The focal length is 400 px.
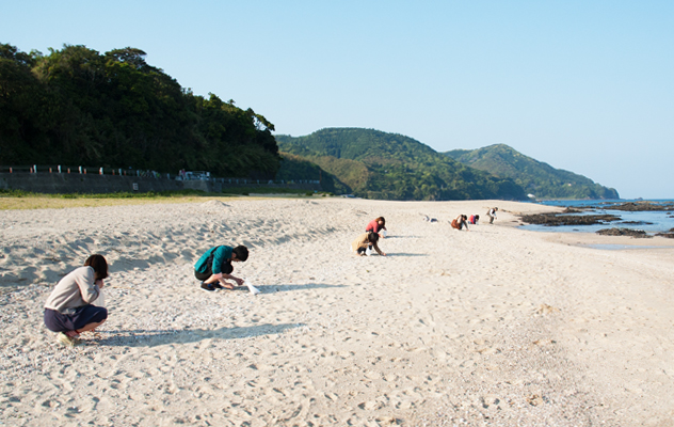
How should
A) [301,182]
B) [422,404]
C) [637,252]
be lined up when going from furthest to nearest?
[301,182] > [637,252] > [422,404]

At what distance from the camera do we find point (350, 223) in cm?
1869

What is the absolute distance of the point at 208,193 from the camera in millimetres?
33031

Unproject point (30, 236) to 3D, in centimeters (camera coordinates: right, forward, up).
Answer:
(-640, 834, -48)

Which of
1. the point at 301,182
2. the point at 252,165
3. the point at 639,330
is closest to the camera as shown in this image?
the point at 639,330

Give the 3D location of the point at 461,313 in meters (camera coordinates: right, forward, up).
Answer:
(1.99, 6.39, -1.59)

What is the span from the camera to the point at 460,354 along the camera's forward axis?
491cm

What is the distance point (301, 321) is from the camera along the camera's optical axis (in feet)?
19.1

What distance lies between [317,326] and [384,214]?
18972mm

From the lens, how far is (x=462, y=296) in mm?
7332

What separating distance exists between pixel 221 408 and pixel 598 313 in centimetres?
616

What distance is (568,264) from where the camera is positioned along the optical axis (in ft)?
35.1

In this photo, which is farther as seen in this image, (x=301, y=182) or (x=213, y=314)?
(x=301, y=182)

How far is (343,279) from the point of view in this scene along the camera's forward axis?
333 inches

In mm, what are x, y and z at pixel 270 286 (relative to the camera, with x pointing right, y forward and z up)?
(-1284, 7699, -1407)

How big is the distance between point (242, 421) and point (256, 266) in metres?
6.16

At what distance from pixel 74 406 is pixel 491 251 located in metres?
11.6

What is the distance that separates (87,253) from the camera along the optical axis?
8359mm

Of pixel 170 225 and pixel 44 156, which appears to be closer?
pixel 170 225

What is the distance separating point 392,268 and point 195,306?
15.9 ft

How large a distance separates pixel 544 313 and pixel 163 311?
6038 millimetres

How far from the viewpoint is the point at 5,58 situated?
28.0m
